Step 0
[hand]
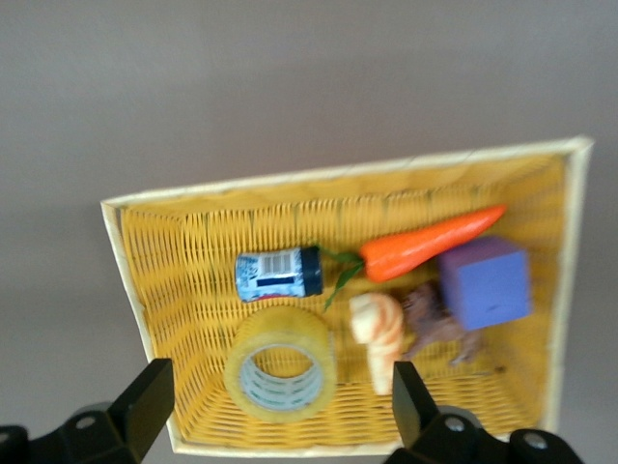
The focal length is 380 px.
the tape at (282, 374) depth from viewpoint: 42.0 cm
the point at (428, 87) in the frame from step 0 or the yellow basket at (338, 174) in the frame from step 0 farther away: The point at (428, 87) in the frame from step 0
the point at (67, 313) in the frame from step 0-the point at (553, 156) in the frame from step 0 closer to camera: The point at (553, 156) in the frame from step 0
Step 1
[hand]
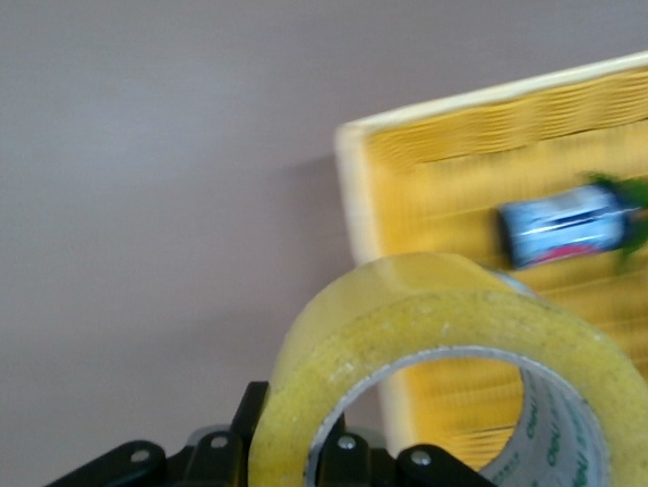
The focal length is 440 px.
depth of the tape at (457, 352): 10.9 cm
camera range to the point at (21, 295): 33.6 cm
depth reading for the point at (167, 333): 33.8 cm
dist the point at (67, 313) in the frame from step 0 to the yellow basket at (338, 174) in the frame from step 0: 33.8 cm
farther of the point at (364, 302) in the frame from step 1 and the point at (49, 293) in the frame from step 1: The point at (49, 293) in the frame from step 1
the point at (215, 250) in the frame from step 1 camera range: 32.9 cm
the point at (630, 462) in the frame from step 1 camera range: 11.4 cm
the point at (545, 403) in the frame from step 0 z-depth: 35.2 cm
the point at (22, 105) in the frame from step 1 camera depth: 32.0 cm
